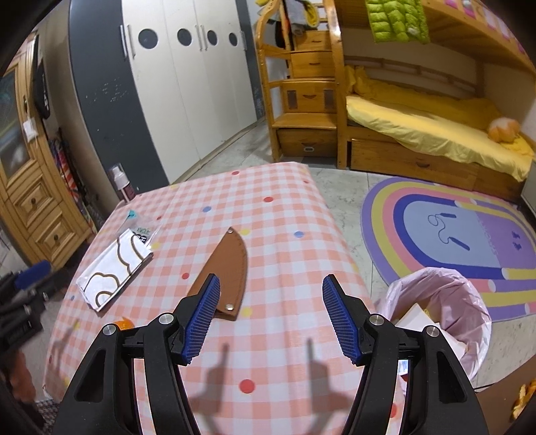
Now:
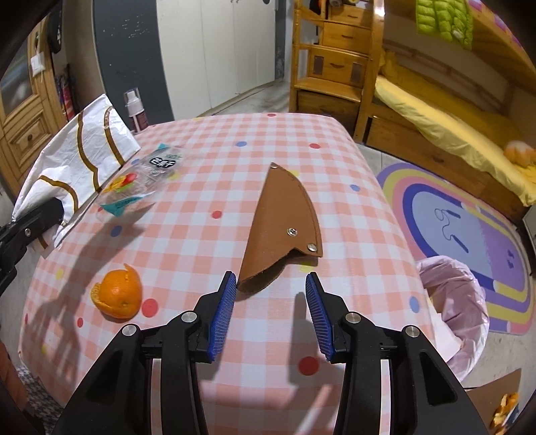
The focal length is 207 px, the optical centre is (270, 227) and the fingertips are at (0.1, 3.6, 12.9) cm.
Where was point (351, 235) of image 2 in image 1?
[287, 281]
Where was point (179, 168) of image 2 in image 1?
[159, 237]
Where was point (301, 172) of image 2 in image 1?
[251, 229]
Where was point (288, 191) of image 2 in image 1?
[231, 255]
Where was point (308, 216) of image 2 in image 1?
[238, 277]
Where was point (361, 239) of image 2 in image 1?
[297, 284]
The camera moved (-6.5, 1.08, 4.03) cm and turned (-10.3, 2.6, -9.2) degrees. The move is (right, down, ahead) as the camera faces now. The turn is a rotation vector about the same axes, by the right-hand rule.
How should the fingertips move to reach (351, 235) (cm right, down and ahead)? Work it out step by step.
Same point in image 1: (287, 281)
Lens distortion: small
Without the rotation = (287, 281) rotated by (10.3, -2.6, 9.2) degrees = (272, 244)
Parallax in x = 272 − 351 = -79 px
Pixels from centre = 272 − 270 = 2 px
Depth = (focal length × move right − pixels from centre × move ahead) ÷ parallax = (207 × (-6.5) − 2 × 4.03) ÷ (-79) = (-1345.5 − 8.06) ÷ (-79) = -1353.56 ÷ (-79) = 17.1 cm
Right of the camera ≈ 7.1 cm
Down from the camera ≈ 0.7 cm
Offset = (right, down, depth) − fingertips = (7.1, 0.7, 17.1) − (0.1, 3.6, 12.9) = (7.0, -2.9, 4.2) cm
Would closing now pinch that exact spot? no
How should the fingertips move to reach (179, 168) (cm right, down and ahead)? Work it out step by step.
Same point in image 1: (159, 237)
Lens distortion: too large to triangulate
Depth by eye ≈ 22.8 cm
Right of the camera ≈ -11.2 cm
Down from the camera ≈ -7.3 cm
Offset = (right, down, depth) − fingertips = (-11.2, -7.3, 22.8) − (0.1, 3.6, 12.9) = (-11.3, -10.9, 9.9) cm
Would closing now pinch that exact spot? no
